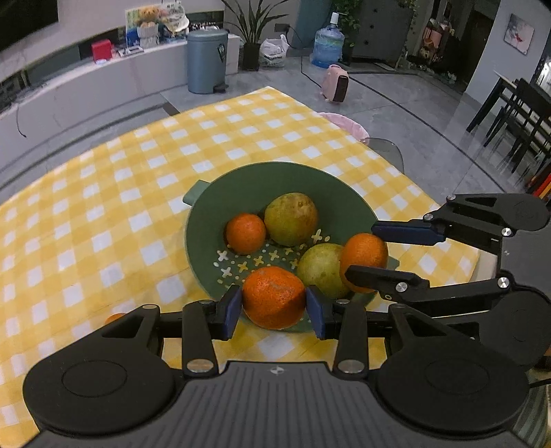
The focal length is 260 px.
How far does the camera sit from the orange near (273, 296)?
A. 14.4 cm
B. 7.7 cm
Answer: A.
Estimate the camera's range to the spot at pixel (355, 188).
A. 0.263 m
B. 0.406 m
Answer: B.
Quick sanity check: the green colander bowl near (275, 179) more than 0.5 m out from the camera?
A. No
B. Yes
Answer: A.
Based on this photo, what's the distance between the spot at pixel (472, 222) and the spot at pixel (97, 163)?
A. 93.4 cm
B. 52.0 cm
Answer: B.
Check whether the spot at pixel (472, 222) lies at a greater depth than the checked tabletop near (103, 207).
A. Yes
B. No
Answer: B.
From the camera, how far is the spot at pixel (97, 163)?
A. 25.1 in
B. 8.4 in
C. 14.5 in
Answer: C.
